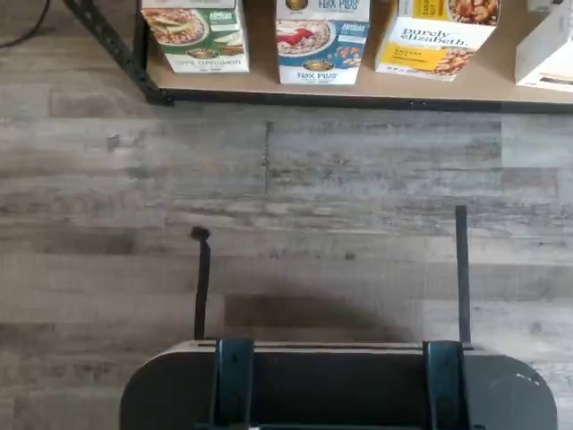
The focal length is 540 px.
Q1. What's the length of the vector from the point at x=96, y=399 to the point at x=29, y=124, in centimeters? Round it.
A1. 51 cm.

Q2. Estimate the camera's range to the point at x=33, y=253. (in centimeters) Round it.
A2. 98 cm.

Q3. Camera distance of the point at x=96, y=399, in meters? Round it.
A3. 0.95 m.

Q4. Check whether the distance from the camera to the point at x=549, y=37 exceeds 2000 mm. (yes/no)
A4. No.

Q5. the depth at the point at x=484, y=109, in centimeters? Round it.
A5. 97 cm.

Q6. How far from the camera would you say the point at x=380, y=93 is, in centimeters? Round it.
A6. 91 cm.

